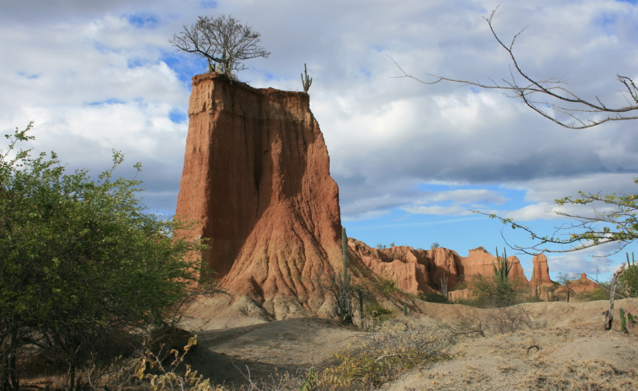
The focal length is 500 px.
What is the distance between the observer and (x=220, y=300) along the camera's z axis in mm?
26094

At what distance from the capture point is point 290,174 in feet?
107

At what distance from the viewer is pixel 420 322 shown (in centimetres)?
2270

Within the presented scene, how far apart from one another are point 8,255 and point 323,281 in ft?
70.3

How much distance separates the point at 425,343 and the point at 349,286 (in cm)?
1380

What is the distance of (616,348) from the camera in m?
7.07

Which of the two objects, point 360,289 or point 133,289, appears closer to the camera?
point 133,289

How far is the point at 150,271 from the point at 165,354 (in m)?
2.07

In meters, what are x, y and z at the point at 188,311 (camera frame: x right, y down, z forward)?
(-6.82, 6.03, 26.00)

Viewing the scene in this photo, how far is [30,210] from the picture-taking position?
7.93 m

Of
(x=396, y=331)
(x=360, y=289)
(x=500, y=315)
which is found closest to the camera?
(x=396, y=331)

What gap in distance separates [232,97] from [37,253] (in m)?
25.6

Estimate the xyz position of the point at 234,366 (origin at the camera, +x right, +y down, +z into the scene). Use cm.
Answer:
(-205, 416, 1213)

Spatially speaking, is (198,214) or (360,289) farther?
(198,214)

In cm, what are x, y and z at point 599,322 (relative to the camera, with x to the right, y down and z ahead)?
(546, 247, 968)

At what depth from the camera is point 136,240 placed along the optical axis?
499 inches

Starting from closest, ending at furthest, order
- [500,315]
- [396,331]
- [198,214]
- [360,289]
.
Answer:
[396,331] → [500,315] → [360,289] → [198,214]

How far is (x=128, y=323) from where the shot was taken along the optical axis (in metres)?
8.73

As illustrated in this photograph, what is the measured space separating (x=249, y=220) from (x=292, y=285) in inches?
221

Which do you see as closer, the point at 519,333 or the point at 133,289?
the point at 519,333

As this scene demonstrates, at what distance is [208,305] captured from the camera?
85.1 ft

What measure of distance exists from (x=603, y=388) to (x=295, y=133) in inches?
1134

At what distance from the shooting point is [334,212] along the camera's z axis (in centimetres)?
3153
